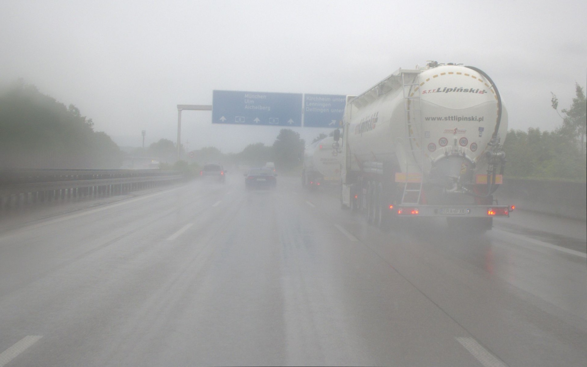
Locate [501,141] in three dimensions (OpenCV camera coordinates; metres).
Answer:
(4.24, -0.78, 21.14)

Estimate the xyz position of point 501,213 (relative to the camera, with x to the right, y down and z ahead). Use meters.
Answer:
(4.24, 0.67, 21.14)

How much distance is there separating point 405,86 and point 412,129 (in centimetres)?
90

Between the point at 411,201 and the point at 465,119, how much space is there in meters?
1.97

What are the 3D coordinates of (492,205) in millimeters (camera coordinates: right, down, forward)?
(4089, 525, 21348)

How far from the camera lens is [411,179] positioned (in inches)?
843

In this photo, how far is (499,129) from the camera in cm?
2106

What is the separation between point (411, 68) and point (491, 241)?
3.85 m

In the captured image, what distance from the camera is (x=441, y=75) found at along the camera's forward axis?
21.1 metres

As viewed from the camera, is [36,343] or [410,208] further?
[410,208]

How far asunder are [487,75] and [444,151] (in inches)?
69.4

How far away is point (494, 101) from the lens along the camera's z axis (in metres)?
21.0

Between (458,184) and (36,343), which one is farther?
(458,184)

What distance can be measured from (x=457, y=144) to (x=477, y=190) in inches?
43.8

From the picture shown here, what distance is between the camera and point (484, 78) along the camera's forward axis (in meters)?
21.1

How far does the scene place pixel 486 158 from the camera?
20.9m

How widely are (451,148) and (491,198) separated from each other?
4.49 feet

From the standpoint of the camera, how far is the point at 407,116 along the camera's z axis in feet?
69.9

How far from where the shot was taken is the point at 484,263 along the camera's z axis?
21.3 m

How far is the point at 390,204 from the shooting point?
21.3 metres
